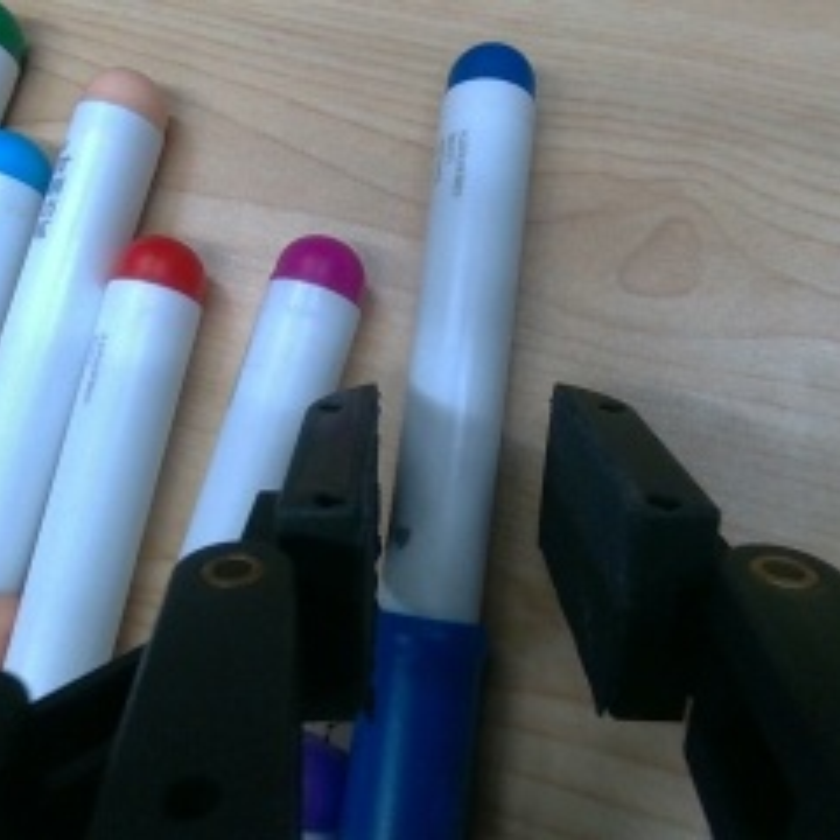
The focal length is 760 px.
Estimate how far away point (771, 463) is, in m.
0.113
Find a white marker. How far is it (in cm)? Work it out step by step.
Pixel: (75, 586)
Opposite edges: (59, 456), (154, 481)
Apparent size = √((154 − 59)² + (481 − 456)²) = 98 px
True size ≈ 1.4 cm
Depth = focal length × true size ÷ apparent size = 760 × 1.4 ÷ 98 = 10.9 cm
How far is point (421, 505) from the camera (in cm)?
10.4
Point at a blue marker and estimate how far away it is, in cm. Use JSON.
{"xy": [418, 733], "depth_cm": 9.7}
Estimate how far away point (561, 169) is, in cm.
12.7
